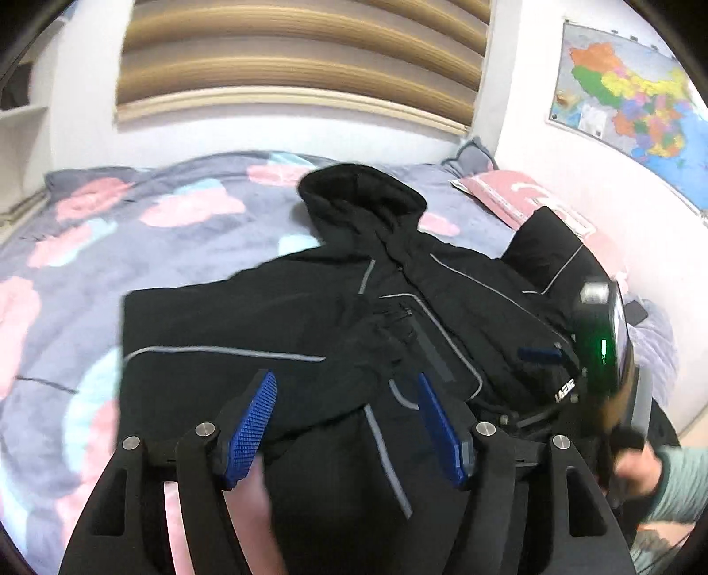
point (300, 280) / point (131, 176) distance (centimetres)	77
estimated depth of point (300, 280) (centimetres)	35
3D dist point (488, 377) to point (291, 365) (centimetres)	21
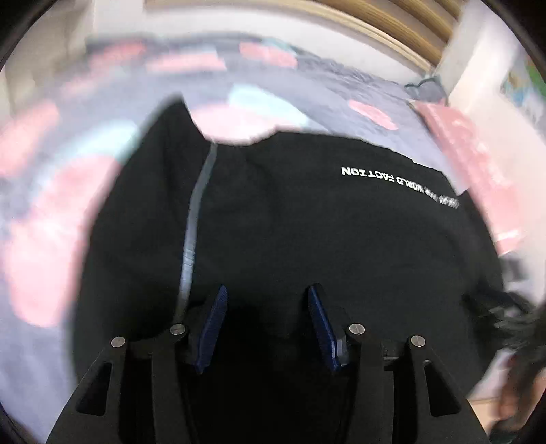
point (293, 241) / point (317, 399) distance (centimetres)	9
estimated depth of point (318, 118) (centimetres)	39
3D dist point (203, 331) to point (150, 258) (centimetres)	6
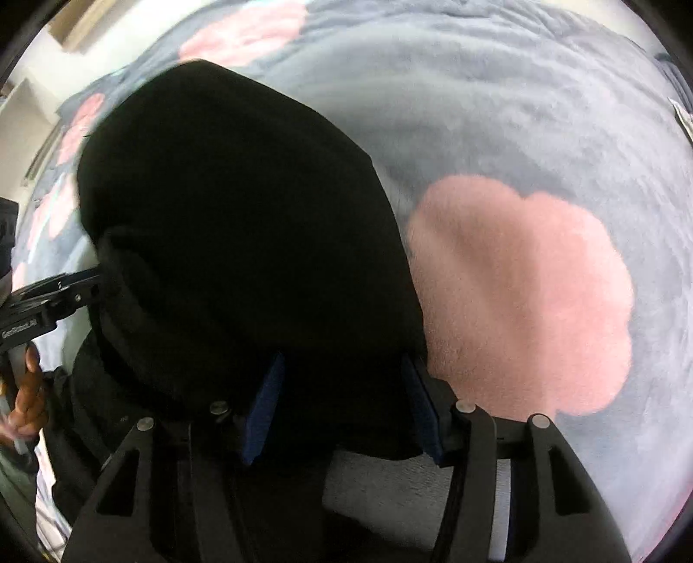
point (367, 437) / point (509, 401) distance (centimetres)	7
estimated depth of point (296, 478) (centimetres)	10
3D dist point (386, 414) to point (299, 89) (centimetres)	22
